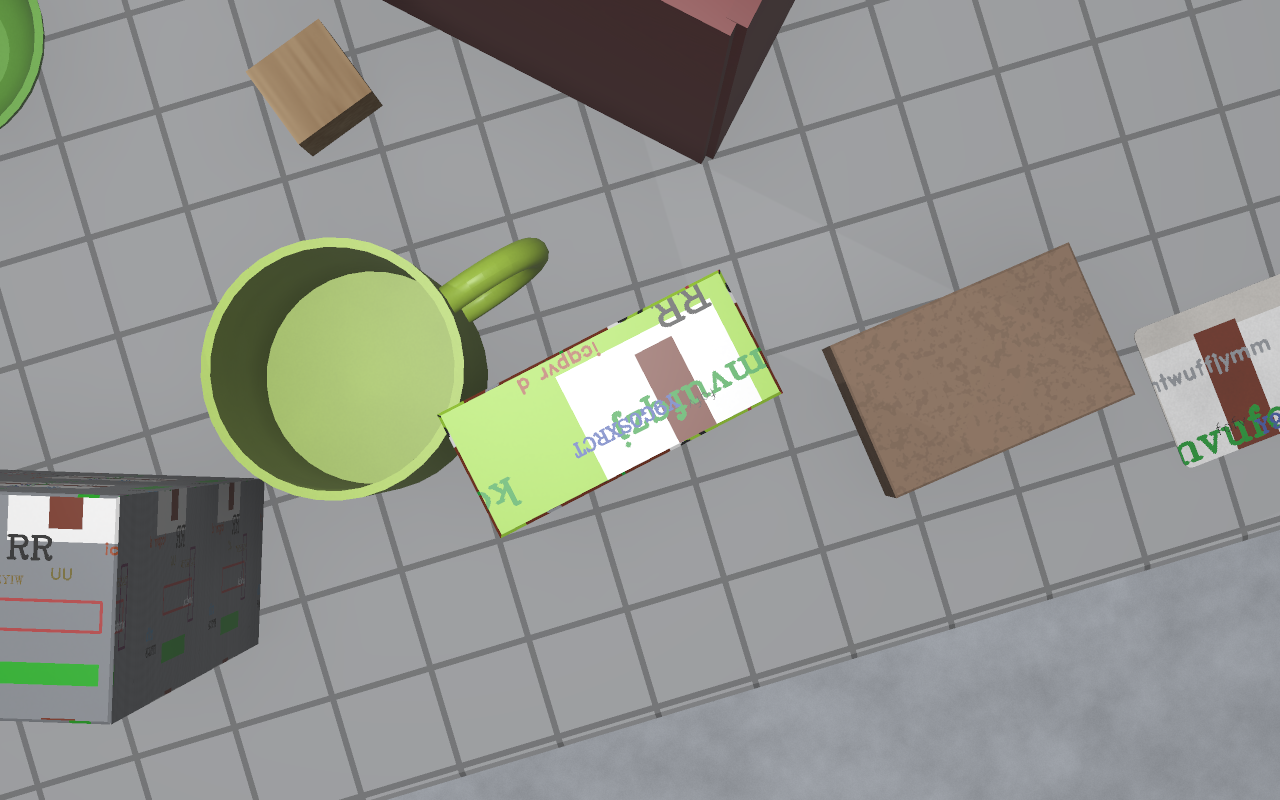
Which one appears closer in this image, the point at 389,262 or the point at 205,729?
the point at 389,262

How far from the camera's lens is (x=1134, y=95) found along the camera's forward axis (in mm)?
753

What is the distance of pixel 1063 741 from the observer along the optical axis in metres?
1.631

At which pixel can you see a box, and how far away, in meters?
(610, 403), 0.559 meters

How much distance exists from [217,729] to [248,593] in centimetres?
5.9

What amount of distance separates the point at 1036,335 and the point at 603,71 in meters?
0.180

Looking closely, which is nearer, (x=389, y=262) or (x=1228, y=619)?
(x=389, y=262)

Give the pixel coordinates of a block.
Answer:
[314, 88]

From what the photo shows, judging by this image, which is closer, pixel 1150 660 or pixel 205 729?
pixel 205 729

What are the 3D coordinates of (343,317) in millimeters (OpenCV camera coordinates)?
(-107, -30, 748)

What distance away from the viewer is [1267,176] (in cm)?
75.3

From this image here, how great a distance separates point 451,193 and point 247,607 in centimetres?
16.6

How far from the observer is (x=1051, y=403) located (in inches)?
28.23

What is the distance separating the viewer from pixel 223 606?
0.683 m

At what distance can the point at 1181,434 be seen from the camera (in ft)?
2.461

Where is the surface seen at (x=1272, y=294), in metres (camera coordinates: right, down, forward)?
(0.230, -0.038, 0.751)

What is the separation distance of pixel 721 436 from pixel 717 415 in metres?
0.193

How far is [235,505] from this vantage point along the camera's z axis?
69.7cm

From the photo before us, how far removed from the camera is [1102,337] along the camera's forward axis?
0.717 m
